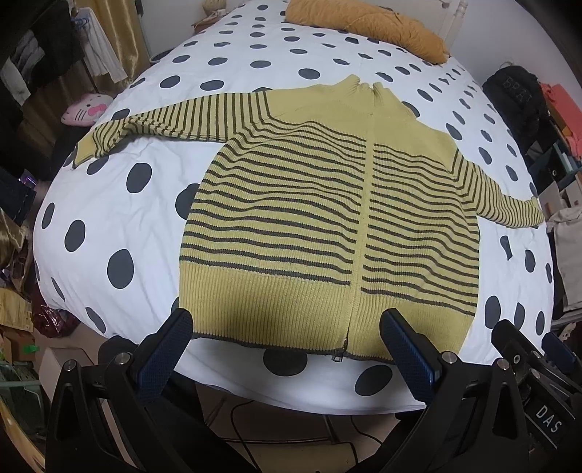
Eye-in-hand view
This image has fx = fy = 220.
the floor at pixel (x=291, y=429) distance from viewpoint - 19.4 in
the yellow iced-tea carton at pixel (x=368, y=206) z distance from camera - can't see any yellow iced-tea carton
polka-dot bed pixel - (x=108, y=203)
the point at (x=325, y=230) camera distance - 12.8 in
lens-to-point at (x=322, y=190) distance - 13.8 in
